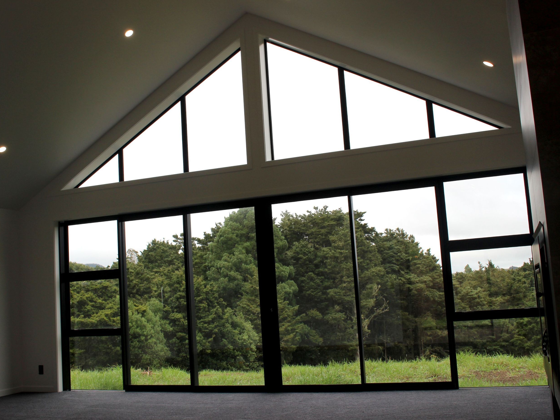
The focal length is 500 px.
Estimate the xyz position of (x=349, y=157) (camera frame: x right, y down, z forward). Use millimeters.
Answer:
(824, -619, 5946)

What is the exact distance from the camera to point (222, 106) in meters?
6.69

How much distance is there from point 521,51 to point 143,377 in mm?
5817

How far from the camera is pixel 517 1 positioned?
2.57 metres

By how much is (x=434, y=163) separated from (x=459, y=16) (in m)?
1.75

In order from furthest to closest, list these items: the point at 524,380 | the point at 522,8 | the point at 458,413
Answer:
the point at 524,380
the point at 458,413
the point at 522,8

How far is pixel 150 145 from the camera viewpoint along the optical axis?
274 inches

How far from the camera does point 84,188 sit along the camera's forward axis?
23.1 feet

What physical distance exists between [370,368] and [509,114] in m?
3.22

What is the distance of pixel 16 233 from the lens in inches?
289

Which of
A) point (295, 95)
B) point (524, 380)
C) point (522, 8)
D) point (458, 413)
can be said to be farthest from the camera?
point (295, 95)

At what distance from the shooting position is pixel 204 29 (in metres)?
6.31

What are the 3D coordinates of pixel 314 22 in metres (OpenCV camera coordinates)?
(0.40, -2.20, 5.86)

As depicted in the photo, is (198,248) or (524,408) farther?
(198,248)

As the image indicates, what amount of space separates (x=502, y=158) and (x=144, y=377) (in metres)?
5.15

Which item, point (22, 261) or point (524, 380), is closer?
point (524, 380)

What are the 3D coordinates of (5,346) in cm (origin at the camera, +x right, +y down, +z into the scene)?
(-388, 192, 700)

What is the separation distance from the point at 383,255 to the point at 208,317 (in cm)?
235

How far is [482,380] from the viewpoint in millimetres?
5463

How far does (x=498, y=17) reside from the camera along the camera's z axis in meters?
4.12

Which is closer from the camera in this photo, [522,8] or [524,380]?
[522,8]

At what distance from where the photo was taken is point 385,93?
20.0ft

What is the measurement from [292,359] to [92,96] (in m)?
4.04
